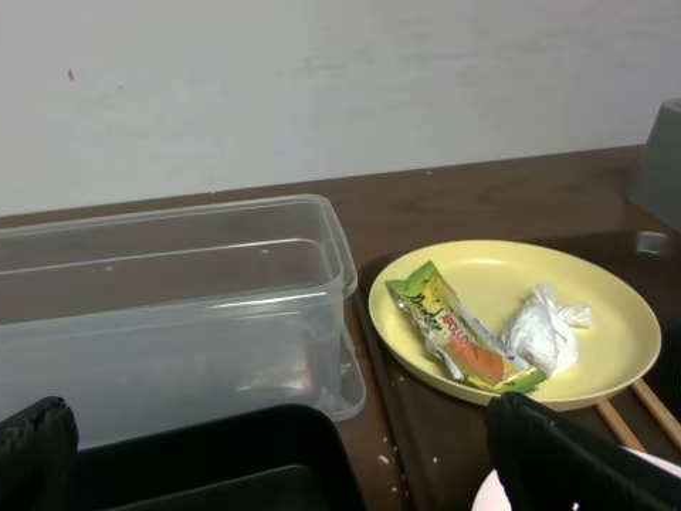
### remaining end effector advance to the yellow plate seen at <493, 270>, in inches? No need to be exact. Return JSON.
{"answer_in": 11}

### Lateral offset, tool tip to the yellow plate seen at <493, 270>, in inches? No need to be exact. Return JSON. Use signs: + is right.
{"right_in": 7}

